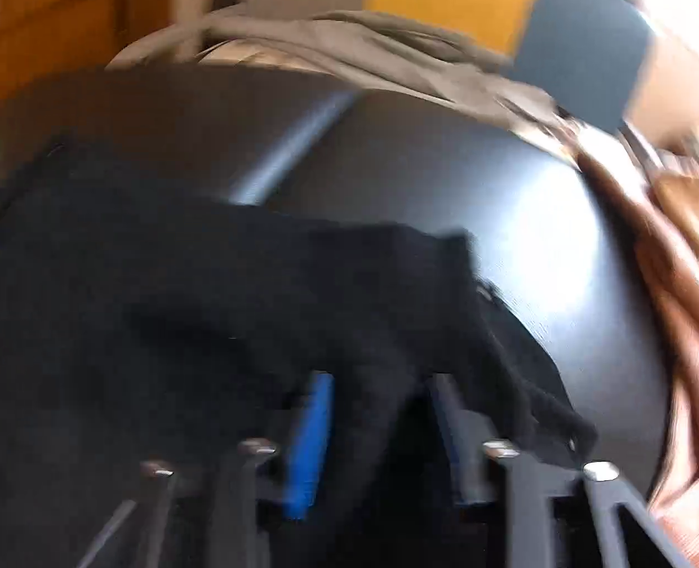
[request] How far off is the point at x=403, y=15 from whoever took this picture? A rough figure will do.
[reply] 67 cm
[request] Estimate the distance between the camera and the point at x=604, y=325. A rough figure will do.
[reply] 19 cm
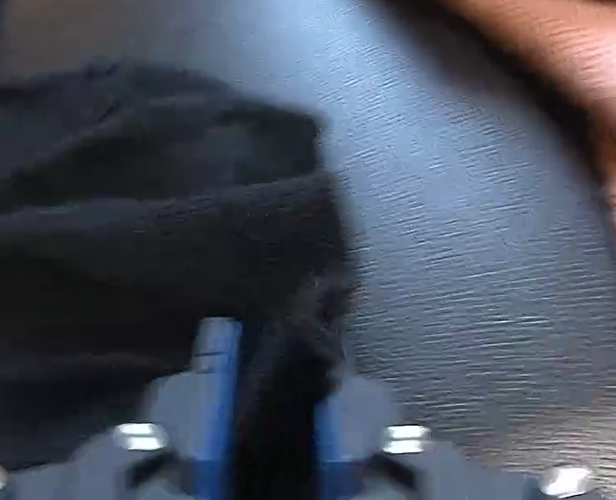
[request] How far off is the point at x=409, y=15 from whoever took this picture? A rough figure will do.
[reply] 19 cm
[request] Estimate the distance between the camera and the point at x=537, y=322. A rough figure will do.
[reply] 13 cm
